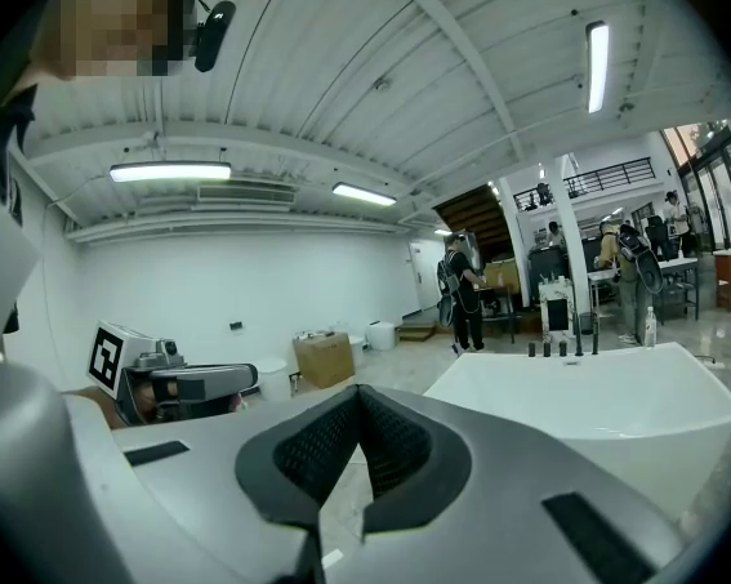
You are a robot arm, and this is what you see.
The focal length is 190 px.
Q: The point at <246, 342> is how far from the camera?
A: 2.54 m
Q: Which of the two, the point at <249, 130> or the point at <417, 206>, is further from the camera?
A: the point at <417, 206>
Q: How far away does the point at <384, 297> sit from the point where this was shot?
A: 4.36 m
